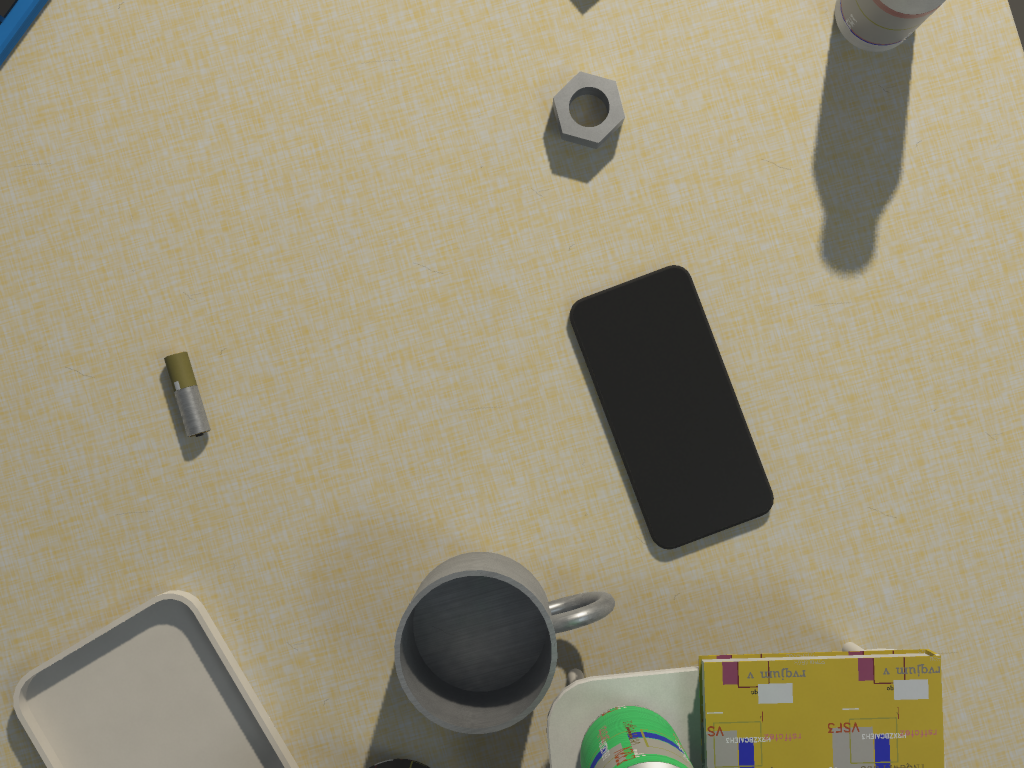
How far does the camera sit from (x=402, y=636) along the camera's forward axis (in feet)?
2.54

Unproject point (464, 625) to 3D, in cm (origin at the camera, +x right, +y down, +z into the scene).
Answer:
(-2.9, 14.6, 86.6)

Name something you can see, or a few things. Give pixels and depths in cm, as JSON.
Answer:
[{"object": "mug", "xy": [484, 641], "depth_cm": 86.6}, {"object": "nut", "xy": [598, 90], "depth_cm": 86.1}]

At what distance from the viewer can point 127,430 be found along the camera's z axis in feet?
2.87

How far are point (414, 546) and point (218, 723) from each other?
158 millimetres

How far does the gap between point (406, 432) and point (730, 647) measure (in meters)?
0.23

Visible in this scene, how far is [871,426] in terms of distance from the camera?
87.3 centimetres

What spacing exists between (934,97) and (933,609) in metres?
0.31

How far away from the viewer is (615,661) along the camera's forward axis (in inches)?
34.24

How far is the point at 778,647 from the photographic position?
2.854 ft

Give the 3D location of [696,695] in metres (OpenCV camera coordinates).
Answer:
(0.098, 0.165, 0.761)

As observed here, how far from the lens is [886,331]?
875 millimetres

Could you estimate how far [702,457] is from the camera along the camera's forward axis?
2.836 ft

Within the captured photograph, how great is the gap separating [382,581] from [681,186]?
0.30m

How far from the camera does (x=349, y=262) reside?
0.88 meters

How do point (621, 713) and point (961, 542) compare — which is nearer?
point (621, 713)

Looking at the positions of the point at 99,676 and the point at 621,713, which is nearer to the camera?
the point at 621,713
